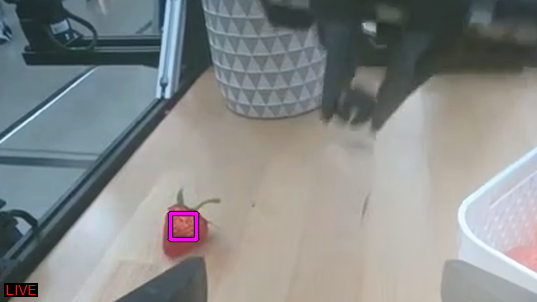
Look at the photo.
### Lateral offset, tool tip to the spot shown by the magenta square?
left 84 millimetres

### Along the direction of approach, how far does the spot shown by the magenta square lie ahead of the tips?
approximately 187 millimetres

